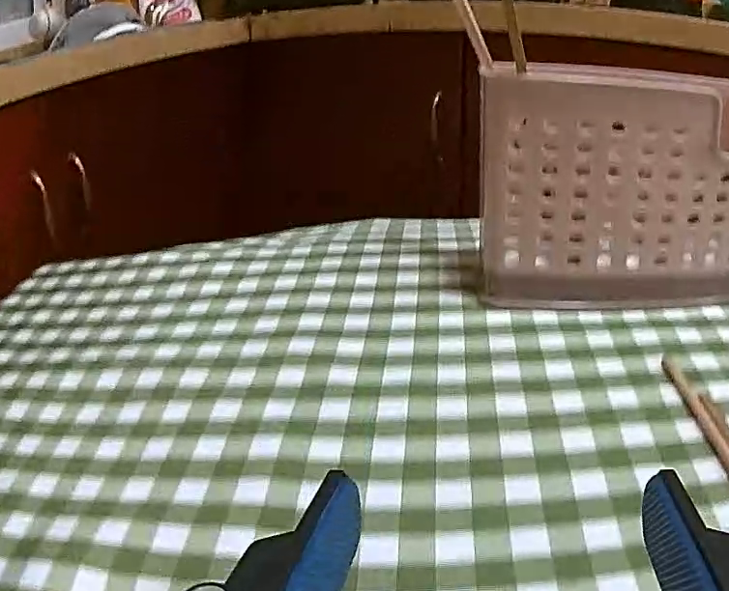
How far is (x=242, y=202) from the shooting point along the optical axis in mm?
954

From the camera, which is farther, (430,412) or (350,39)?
(350,39)

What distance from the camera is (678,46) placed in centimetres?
58.0

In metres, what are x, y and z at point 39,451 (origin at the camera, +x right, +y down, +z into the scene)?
(-0.181, 0.078, 0.281)

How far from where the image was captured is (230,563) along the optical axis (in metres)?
0.211

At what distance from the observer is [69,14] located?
992 mm

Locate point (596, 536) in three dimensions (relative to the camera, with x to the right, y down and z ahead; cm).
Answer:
(8.6, 9.3, 20.3)

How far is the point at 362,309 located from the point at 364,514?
6.69 inches

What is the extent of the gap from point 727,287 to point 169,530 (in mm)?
360

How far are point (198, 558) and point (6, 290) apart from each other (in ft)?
1.655

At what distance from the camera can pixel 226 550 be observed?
216 mm

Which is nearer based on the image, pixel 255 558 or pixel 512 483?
pixel 255 558

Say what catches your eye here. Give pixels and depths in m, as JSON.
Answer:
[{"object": "white perforated utensil holder", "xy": [615, 189], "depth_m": 0.319}, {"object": "green checked table", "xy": [212, 408], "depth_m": 0.302}, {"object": "wooden counter", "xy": [308, 27], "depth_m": 0.810}]

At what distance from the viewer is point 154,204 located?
77.9 centimetres

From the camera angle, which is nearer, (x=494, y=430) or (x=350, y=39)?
(x=494, y=430)

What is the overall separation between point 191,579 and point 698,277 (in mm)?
337

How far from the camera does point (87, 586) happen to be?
0.201 m

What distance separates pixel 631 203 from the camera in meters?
0.321
